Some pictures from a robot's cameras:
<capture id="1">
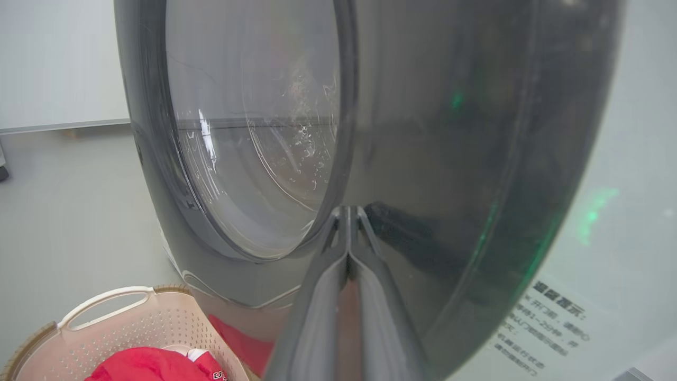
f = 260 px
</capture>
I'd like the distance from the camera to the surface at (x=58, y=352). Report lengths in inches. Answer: 12.2
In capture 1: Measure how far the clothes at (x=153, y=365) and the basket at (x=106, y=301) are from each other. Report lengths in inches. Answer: 4.3
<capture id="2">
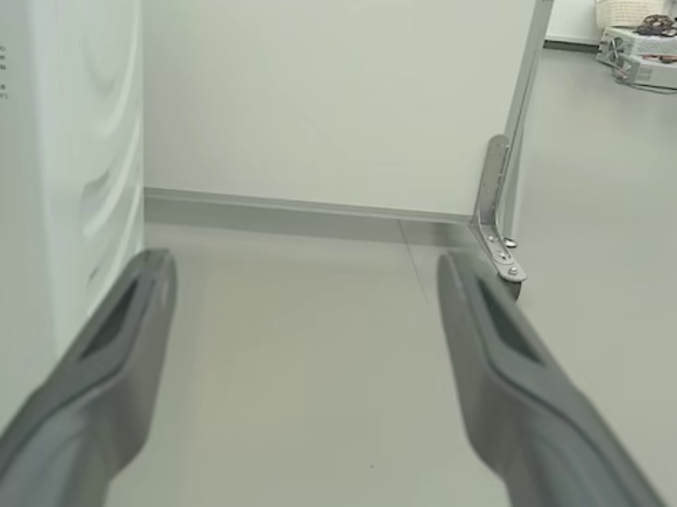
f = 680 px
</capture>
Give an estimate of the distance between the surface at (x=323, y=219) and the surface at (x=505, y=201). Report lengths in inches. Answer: 12.7
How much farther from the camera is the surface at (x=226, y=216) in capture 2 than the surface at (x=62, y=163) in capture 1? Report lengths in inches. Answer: 17.5
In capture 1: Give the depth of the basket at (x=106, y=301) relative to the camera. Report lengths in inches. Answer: 13.7
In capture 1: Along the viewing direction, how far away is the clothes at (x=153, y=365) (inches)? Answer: 13.5
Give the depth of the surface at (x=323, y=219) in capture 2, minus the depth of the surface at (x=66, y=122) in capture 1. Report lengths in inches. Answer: 16.6
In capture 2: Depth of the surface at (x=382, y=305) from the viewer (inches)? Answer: 40.8
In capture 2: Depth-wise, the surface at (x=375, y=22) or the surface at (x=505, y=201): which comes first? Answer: surface at (x=375, y=22)
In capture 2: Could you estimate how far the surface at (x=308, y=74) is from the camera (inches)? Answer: 40.5
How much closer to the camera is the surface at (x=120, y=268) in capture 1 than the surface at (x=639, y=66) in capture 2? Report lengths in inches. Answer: 86.0
